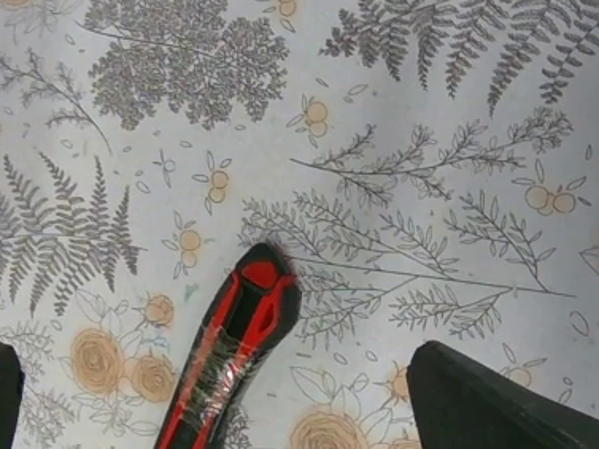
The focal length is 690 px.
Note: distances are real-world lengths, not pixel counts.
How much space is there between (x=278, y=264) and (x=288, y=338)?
40 millimetres

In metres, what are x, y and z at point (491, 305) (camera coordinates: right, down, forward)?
(0.082, 0.035, 0.306)

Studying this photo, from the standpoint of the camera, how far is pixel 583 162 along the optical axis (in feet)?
0.953

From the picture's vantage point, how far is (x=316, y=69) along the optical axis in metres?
0.332

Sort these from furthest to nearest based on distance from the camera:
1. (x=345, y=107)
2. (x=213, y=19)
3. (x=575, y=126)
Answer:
(x=213, y=19)
(x=345, y=107)
(x=575, y=126)

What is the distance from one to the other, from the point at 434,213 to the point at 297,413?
120 millimetres

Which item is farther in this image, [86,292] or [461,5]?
[86,292]

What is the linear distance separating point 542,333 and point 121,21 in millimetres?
264

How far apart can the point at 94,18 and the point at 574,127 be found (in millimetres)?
253

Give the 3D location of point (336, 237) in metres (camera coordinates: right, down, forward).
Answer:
(0.016, 0.006, 0.331)

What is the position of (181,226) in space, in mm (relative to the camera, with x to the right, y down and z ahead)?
(-64, 1, 364)

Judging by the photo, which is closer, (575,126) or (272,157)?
(575,126)

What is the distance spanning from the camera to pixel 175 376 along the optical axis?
0.370 metres

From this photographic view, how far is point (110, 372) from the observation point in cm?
38.7

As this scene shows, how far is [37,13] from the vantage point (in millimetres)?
396

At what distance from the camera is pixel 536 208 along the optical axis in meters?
0.298

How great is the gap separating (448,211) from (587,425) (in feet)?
0.702

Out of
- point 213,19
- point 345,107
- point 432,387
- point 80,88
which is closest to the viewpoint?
point 432,387

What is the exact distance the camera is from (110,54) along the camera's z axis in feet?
1.237

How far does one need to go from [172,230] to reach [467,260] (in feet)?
0.502

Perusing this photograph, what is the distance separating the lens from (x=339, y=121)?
329 millimetres

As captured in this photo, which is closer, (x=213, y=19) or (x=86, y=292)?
(x=213, y=19)

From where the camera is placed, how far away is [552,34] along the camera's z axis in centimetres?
29.3
